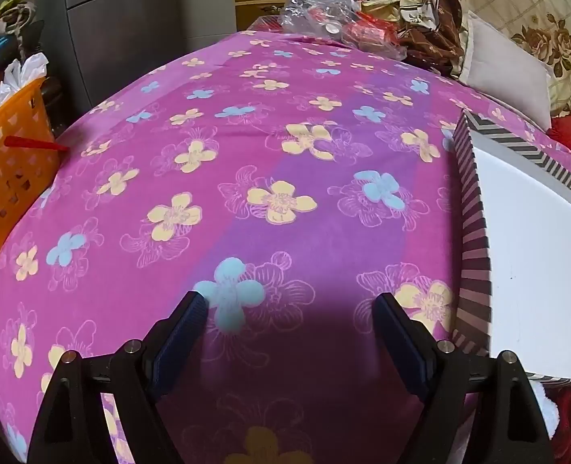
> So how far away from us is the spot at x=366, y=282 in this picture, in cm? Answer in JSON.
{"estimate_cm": 12.7}
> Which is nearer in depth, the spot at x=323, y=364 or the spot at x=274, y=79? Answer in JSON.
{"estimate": "spot at x=323, y=364"}
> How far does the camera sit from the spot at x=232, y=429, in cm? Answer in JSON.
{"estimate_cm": 8.3}
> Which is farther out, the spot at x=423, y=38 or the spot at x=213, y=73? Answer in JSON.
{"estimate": "spot at x=423, y=38"}
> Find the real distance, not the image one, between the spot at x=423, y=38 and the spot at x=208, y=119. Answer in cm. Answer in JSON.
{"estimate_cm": 75.7}
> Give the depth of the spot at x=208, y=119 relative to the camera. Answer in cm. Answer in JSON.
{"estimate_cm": 23.5}
